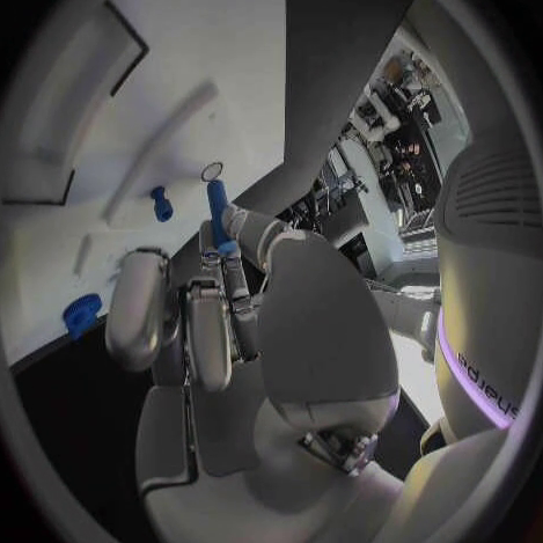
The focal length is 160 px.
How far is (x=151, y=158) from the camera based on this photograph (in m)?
0.070

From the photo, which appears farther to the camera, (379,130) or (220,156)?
(379,130)

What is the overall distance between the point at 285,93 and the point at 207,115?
6.8cm

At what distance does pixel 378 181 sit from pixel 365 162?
1.291 feet

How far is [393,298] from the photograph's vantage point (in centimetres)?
35.6

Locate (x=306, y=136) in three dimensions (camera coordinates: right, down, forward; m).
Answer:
(0.049, -0.151, 0.184)

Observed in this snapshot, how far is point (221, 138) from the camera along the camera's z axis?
0.336ft

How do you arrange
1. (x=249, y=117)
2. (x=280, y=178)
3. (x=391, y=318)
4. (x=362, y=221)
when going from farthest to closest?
(x=362, y=221)
(x=391, y=318)
(x=280, y=178)
(x=249, y=117)

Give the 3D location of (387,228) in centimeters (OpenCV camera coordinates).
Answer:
(239.0, -69.7, 266.3)

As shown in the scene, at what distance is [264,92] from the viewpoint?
85 mm

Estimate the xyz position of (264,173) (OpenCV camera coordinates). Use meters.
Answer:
(-0.010, -0.116, 0.213)

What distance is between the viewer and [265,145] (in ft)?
0.495

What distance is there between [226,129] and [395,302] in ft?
1.574

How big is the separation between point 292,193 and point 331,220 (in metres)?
1.105

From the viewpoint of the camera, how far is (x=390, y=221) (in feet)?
8.617

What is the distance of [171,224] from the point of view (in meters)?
0.154

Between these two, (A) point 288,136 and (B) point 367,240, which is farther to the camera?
(B) point 367,240

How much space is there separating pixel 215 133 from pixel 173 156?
34mm

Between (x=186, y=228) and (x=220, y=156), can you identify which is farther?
(x=186, y=228)

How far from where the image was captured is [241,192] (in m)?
0.220

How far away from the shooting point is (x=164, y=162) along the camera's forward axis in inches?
3.19

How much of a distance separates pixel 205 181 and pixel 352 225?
153.1cm

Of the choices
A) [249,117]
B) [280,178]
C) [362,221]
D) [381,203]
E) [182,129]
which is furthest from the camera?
[381,203]
